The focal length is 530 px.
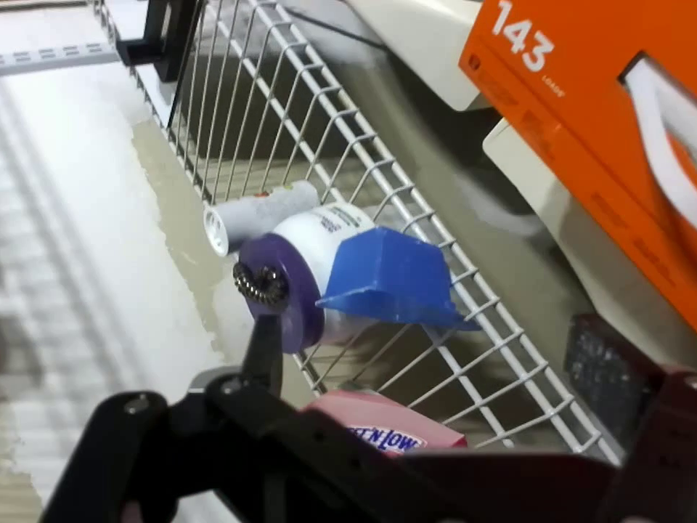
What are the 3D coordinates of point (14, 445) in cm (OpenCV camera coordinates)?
(-32.1, 17.7, 49.8)

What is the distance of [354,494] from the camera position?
7.8 centimetres

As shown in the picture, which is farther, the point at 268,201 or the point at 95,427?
the point at 268,201

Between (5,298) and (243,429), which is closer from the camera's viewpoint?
(243,429)

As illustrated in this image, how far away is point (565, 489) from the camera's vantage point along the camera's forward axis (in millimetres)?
88

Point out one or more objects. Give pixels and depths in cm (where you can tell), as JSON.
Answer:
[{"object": "blue measuring cup", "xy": [392, 272], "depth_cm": 32.4}, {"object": "white wire shelf", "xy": [418, 196]}, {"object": "orange Tide box", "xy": [592, 146], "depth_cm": 27.9}, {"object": "purple-lidded jar", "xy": [305, 246], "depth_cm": 36.8}]

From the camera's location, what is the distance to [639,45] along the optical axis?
237 mm

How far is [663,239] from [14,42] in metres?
0.812

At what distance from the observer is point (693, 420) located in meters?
0.098

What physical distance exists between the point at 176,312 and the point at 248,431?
55.4 centimetres

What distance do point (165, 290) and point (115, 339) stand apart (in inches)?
3.18

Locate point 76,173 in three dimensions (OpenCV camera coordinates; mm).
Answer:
(-345, -112, 662)

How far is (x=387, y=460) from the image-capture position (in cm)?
8.6

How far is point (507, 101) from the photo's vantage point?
31.4 cm

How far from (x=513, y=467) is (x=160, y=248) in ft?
2.033

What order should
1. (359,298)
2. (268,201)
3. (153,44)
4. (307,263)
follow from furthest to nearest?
(153,44)
(268,201)
(307,263)
(359,298)

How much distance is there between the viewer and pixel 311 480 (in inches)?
3.33

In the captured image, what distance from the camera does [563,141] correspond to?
0.292 m
